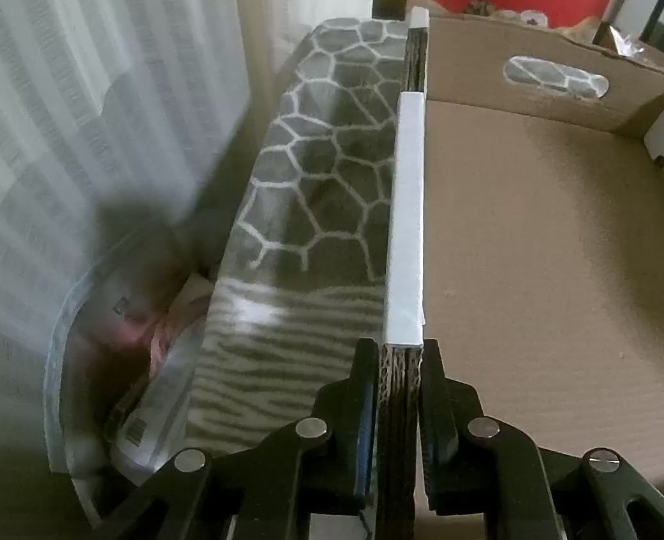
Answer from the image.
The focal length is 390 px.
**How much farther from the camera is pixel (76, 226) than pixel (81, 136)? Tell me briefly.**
Approximately 0.045 m.

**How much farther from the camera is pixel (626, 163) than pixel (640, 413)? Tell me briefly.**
Approximately 0.079 m.

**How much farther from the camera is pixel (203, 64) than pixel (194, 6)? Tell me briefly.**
Approximately 0.056 m.

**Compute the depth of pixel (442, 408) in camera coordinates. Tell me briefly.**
0.086 m.

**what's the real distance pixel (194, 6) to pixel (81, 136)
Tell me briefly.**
Just about 0.139 m.

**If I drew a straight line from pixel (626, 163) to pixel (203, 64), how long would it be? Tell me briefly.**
0.369 m

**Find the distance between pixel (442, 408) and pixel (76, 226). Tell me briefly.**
It's about 0.355 m.

